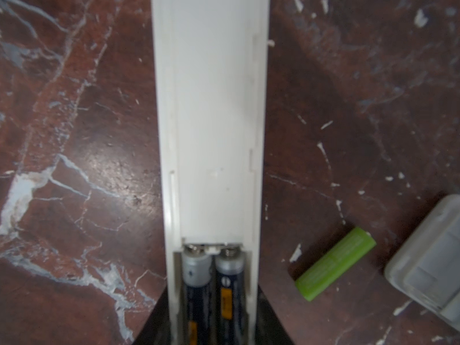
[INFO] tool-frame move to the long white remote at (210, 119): right: 0.1 centimetres, up: 7.6 centimetres and back: 0.6 centimetres
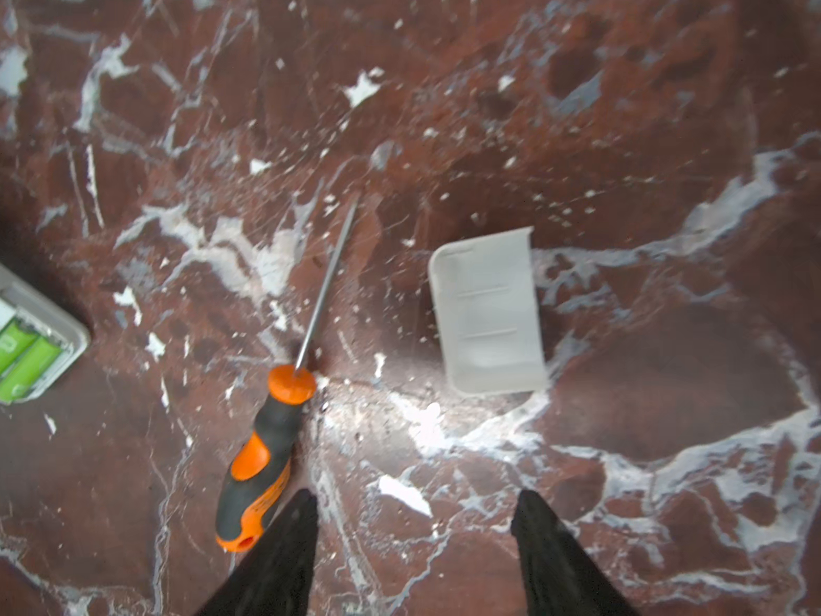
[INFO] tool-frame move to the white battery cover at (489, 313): right: 3.1 centimetres, up: 2.4 centimetres and forward: 5.7 centimetres
